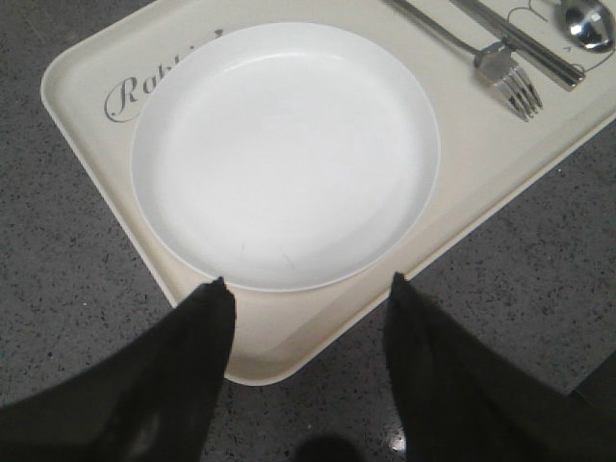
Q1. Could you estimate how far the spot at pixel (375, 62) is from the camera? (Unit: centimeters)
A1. 32.0 centimeters

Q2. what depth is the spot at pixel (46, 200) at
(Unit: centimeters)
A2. 30.0 centimeters

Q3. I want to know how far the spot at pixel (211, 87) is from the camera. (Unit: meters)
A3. 0.322 meters

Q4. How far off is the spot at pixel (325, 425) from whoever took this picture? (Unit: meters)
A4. 0.237 meters

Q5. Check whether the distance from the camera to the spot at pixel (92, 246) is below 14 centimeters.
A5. no

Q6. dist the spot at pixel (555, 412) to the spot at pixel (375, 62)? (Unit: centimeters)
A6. 28.3 centimeters

